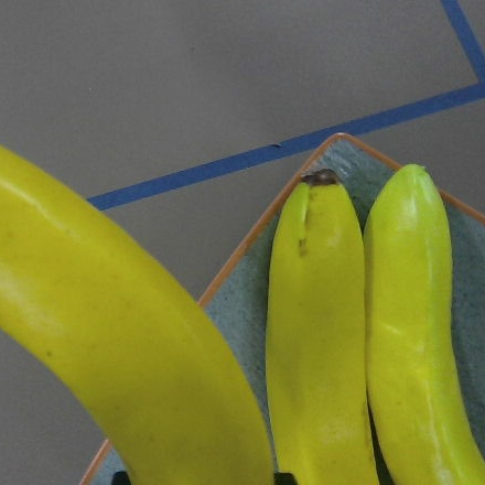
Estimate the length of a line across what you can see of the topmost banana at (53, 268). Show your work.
Real size ≈ 3.2 cm
Edges: (2, 328), (101, 214)
Size in the image = √((101 - 2)² + (328 - 214)²) = 151 px
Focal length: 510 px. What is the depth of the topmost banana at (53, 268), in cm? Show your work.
Depth = focal length × real size / size in the image = 510 × 3.2 / 151 = 10.8 cm
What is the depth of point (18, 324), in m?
0.106
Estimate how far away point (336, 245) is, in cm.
21.4
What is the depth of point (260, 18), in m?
0.331
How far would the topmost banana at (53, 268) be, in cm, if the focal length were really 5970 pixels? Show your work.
Depth = focal length × real size / size in the image = 5970 × 3.2 / 151 = 126.5 cm
